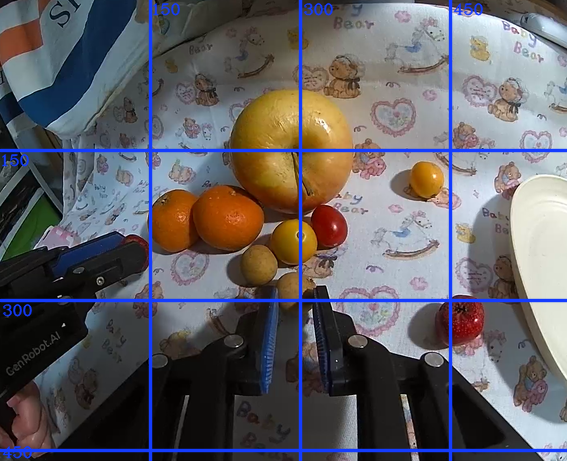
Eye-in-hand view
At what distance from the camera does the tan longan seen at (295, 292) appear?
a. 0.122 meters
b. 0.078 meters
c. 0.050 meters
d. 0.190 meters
a
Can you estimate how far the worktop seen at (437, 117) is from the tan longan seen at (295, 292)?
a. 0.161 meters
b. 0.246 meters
a
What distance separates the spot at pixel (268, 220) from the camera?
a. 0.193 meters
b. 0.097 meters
a
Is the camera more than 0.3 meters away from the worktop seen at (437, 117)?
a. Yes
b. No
b
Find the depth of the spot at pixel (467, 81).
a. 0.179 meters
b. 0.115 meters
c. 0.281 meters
b
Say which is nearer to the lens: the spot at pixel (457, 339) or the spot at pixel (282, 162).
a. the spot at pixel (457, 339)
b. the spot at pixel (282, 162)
a
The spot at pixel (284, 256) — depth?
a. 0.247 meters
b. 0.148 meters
b
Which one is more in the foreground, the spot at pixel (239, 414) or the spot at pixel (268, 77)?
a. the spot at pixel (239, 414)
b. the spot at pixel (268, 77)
a
